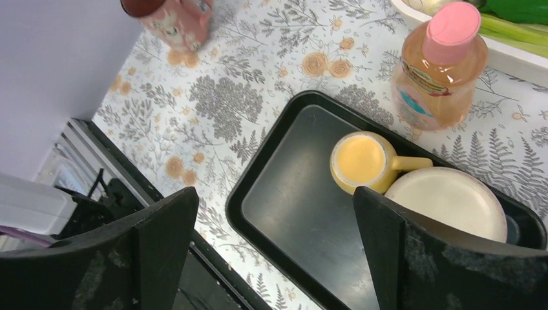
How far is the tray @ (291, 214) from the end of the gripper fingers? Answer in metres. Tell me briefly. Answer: About 0.276 meters.
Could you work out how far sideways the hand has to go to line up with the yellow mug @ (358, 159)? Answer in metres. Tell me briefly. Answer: 0.086 meters right, approximately.
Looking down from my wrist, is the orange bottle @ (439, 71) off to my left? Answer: no
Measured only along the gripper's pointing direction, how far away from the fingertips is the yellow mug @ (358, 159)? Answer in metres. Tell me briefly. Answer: 0.103 meters ahead.
